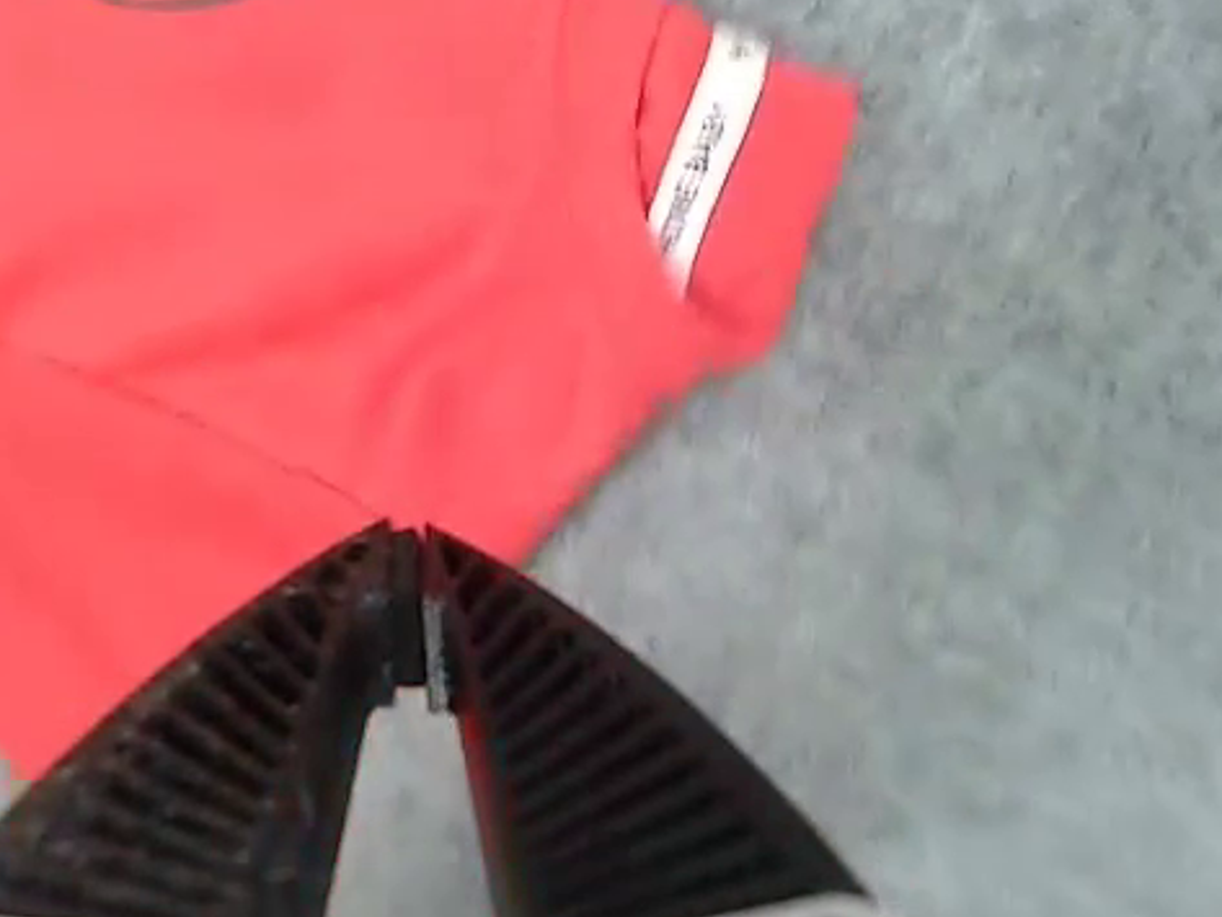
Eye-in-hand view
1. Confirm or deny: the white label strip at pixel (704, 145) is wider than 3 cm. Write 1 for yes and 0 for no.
0
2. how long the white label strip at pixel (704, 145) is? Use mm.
46
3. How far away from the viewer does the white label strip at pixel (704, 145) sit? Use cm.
23.1
